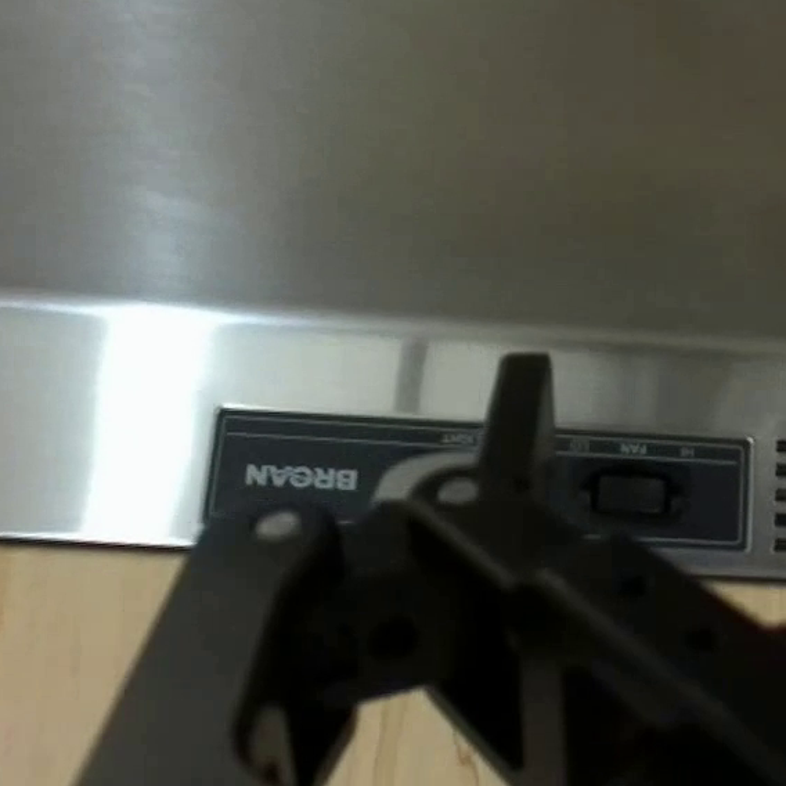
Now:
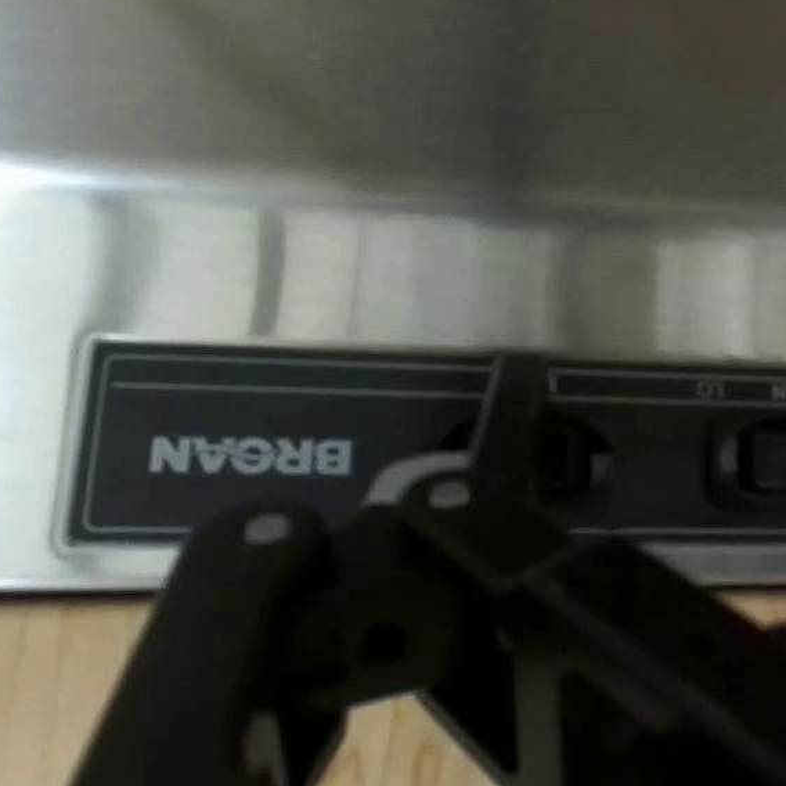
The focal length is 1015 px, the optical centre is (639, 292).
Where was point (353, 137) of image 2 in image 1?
[361, 293]
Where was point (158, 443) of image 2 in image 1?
[250, 468]
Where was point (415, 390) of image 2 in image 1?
[397, 441]
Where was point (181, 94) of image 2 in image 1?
[264, 274]
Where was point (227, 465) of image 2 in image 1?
[287, 482]
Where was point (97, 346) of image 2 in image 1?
[220, 410]
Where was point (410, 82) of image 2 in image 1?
[385, 268]
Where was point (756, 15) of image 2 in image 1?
[572, 237]
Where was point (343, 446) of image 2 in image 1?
[352, 473]
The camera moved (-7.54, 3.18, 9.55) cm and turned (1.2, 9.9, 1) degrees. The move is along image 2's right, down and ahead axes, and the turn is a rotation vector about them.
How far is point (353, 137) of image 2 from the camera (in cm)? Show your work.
In image 1: (361, 293)
Lens distortion: small
Corrected for the turn = (361, 293) rotated by (-1.2, -9.9, -1) degrees = (161, 322)
Parallax in x = 161 − 353 = -192 px
Pixels from centre = 161 − 639 = -478 px
Depth = (focal length × move right − pixels from centre × move ahead) / parallax = (1015 × (-7.54) − (-478) × 9.55) / (-192) = (-7653.1 − (-4564.9)) / (-192) = -3088.2 / (-192) = 16.1 cm
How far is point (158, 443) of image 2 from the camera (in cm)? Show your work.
In image 1: (250, 468)
Lens distortion: small
Corrected for the turn = (250, 468) rotated by (-1.2, -9.9, -1) degrees = (34, 516)
Parallax in x = 34 − 158 = -124 px
Pixels from centre = 34 − 639 = -605 px
Depth = (focal length × move right − pixels from centre × move ahead) / parallax = (1015 × (-7.54) − (-605) × 9.55) / (-124) = (-7653.1 − (-5777.75)) / (-124) = -1875.35 / (-124) = 15.1 cm
